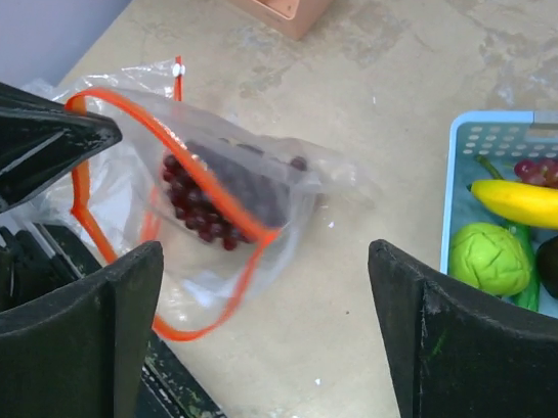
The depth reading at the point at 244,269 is 0.464 m.
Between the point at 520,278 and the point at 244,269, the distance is 0.273 m.
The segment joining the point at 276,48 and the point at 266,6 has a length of 0.053 m.
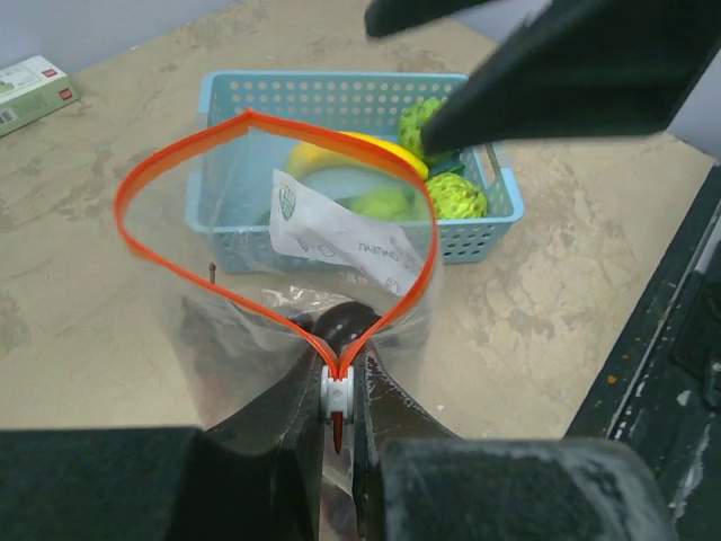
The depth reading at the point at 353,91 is 0.490 m.
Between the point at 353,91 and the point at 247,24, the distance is 0.283 m.
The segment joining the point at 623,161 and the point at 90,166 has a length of 0.649 m.
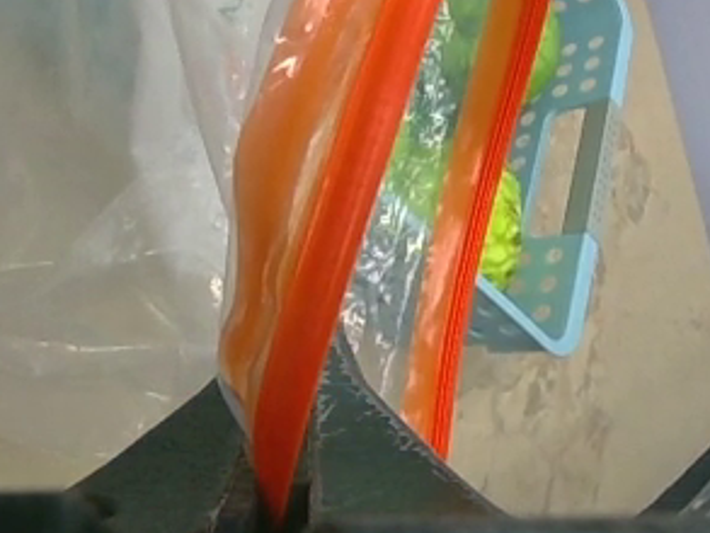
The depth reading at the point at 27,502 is 0.036 m.
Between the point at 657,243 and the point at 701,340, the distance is 0.083 m.
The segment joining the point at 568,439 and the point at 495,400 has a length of 0.070 m.
